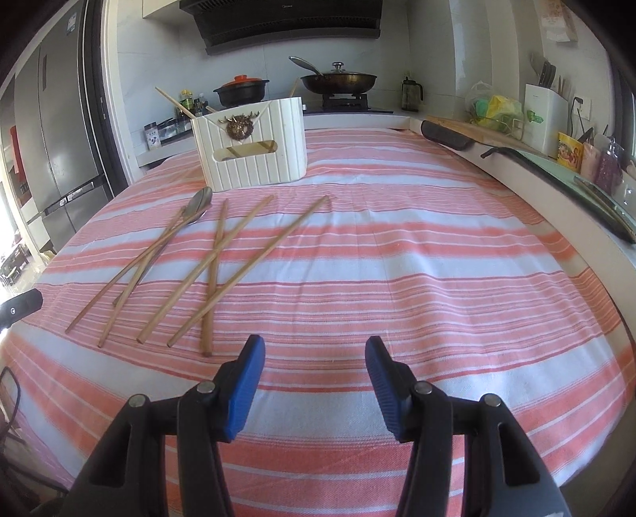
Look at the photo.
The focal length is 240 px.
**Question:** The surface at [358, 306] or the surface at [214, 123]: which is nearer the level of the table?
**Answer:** The surface at [358, 306]

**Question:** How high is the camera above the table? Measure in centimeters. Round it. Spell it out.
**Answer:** Twelve centimetres

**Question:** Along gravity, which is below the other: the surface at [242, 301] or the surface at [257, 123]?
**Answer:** The surface at [242, 301]

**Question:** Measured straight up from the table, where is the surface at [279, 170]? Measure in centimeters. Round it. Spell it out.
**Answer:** Two centimetres

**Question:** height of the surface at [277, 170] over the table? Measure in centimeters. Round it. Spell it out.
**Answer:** Two centimetres

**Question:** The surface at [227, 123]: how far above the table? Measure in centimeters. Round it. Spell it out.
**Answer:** Ten centimetres

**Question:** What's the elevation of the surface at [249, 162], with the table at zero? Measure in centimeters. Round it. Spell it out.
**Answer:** Four centimetres

